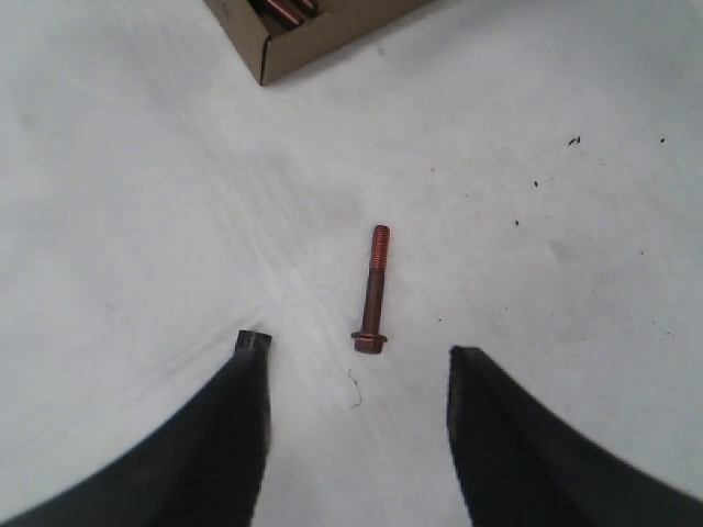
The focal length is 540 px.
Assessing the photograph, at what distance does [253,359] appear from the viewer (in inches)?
4.25

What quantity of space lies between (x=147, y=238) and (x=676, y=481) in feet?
1.132

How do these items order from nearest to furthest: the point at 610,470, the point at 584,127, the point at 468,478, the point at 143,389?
the point at 610,470 → the point at 468,478 → the point at 143,389 → the point at 584,127

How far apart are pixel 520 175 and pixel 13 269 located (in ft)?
0.973

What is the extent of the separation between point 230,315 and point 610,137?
0.278m

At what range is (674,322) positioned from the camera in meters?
0.356

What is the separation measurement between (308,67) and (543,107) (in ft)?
0.524

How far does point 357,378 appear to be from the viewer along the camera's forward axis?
30.5 centimetres

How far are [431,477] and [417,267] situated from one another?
0.385 feet

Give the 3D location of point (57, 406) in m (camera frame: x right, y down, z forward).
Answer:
(-0.146, 0.083, 0.271)

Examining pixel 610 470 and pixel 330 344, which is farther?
pixel 330 344

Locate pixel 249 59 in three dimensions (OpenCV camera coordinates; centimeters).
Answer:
(-5.9, -10.3, 31.2)

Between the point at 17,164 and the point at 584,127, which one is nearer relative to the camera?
the point at 17,164

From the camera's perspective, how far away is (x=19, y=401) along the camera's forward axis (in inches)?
10.56

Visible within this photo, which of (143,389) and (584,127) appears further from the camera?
(584,127)

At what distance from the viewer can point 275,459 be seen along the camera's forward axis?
28.8 centimetres

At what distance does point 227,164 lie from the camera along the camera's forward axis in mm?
313

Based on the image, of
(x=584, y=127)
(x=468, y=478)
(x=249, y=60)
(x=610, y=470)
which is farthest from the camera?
(x=584, y=127)

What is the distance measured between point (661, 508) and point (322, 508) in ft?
0.843

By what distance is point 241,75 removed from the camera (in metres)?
0.325

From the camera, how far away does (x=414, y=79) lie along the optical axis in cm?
35.0

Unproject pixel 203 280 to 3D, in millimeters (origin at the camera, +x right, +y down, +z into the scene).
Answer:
(-81, 22, 298)

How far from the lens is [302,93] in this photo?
0.331 metres
